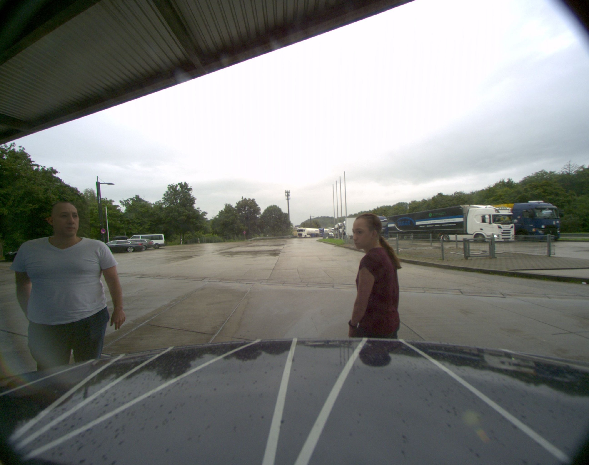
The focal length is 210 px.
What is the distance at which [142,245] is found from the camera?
77.6 feet

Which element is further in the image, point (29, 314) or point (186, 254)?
point (186, 254)

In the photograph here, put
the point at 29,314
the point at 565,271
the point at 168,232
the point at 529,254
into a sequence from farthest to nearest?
the point at 168,232 > the point at 529,254 > the point at 565,271 > the point at 29,314

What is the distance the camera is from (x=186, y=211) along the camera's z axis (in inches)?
1631

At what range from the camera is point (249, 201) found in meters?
63.2

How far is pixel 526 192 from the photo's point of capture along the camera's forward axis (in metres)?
35.2

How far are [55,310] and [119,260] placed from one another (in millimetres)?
17635

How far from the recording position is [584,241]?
18.3 metres

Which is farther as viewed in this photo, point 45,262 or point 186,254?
point 186,254

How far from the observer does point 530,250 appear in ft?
30.1

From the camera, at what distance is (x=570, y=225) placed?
30.4 meters

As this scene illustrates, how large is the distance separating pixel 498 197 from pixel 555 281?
144 ft

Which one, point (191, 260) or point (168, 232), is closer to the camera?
point (191, 260)

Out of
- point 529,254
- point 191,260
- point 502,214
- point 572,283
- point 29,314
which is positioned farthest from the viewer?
point 502,214

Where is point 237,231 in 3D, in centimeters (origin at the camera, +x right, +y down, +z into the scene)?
(-1648, -90, 5840)

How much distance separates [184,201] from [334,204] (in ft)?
98.0

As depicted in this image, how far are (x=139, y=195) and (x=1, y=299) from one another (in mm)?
93463

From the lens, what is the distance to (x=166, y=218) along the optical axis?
40.2 metres

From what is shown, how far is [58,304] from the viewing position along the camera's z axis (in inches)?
59.0

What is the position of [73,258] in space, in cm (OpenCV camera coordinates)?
(-162, 17, 151)

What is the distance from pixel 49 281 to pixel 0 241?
362mm

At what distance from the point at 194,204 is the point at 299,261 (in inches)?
1614

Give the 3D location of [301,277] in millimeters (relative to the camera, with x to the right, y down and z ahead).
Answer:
(212, 1567, 7545)
